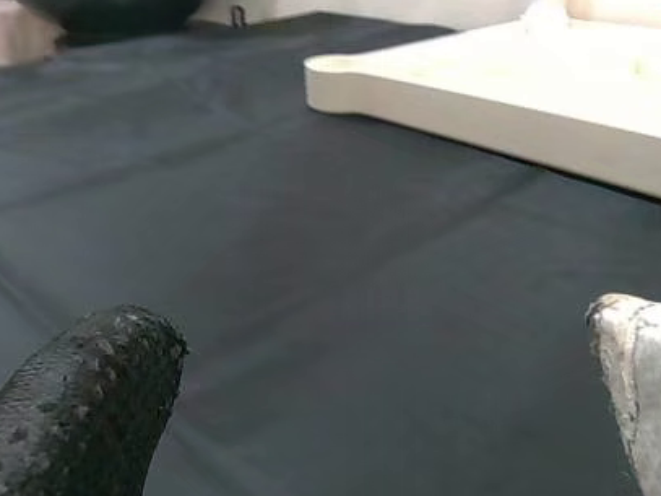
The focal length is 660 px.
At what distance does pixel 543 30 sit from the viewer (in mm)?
734

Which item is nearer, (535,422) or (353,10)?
(535,422)

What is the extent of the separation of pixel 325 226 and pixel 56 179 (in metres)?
0.181

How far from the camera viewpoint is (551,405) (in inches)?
8.98

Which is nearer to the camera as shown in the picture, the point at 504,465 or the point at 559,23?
the point at 504,465

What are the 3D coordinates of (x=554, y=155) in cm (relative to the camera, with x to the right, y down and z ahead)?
(13.7, -5.6, 40.1)

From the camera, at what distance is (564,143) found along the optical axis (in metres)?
0.394

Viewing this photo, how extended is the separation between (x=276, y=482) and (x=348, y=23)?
784mm

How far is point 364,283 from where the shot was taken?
30.2cm

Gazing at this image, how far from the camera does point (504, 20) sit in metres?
0.797

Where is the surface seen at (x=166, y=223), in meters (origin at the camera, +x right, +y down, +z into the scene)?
(-0.088, -0.013, 0.357)

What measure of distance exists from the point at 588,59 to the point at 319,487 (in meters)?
0.568

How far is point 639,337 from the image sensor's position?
0.082 m

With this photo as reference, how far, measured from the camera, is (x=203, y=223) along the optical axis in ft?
1.172

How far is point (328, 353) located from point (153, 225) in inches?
5.77

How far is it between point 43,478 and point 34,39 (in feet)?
3.847

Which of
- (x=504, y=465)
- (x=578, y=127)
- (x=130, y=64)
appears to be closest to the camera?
(x=504, y=465)

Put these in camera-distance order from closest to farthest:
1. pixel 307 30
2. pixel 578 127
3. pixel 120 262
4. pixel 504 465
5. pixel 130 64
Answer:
pixel 504 465 < pixel 120 262 < pixel 578 127 < pixel 130 64 < pixel 307 30

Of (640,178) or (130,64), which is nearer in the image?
(640,178)

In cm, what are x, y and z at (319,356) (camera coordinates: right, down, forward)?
(-0.4, 4.2, 25.5)

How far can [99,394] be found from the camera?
0.076 m

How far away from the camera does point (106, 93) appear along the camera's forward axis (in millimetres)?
581

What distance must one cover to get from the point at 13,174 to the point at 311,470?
1.026 ft
